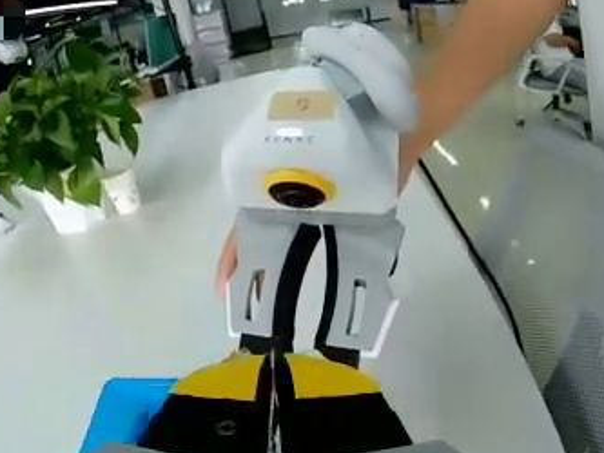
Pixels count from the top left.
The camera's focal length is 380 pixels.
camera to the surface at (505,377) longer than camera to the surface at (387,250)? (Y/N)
Y
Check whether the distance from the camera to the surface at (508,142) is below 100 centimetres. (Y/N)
N
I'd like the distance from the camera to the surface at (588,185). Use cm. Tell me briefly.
Close to 27.2 centimetres.
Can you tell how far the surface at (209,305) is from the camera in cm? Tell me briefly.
Looks like 42.7 centimetres.
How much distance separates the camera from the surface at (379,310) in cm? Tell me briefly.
Roughly 17.2 centimetres.
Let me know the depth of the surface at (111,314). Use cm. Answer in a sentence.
I'd estimate 43.3 centimetres.
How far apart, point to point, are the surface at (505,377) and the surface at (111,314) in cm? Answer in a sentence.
My estimate is 43.7 centimetres.
